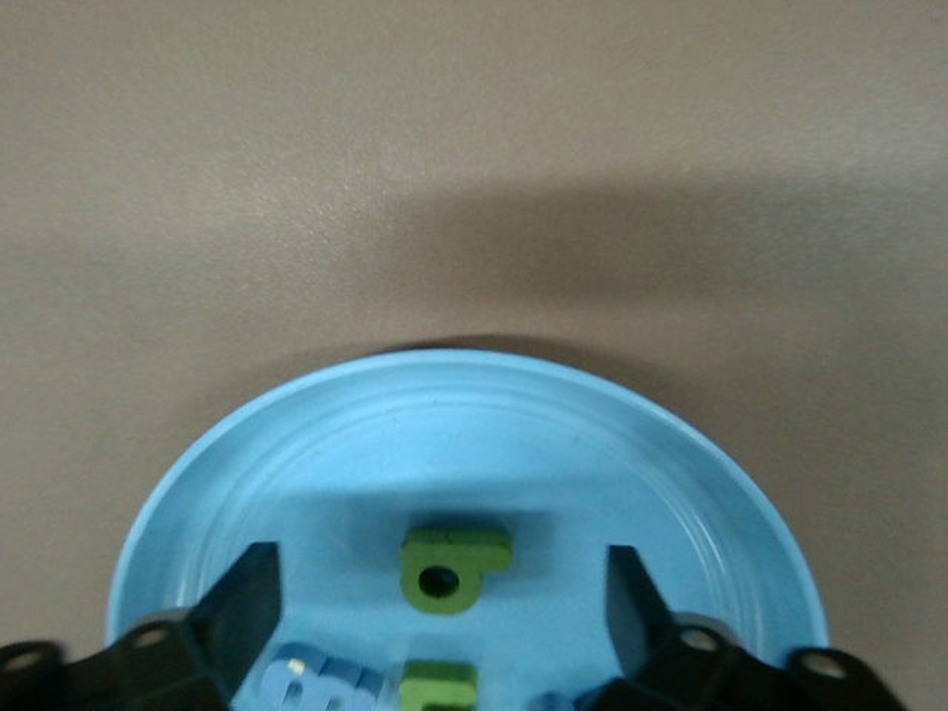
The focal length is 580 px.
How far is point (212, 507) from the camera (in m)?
0.17
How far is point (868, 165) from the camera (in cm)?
14.9
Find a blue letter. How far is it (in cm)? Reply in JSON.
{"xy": [319, 683], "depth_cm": 17.8}
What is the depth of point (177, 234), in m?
0.16
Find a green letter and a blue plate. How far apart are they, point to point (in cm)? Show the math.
Green letter: pixel (456, 563), depth ≈ 16.4 cm
Blue plate: pixel (446, 436), depth ≈ 16.5 cm
Difference across the image ≈ 3.7 cm
Depth difference = 16.5 − 16.4 = 0.1 cm
Straight-line distance = √(difference across the image² + depth difference²) = √(3.7² + 0.1²) = 3.7 cm
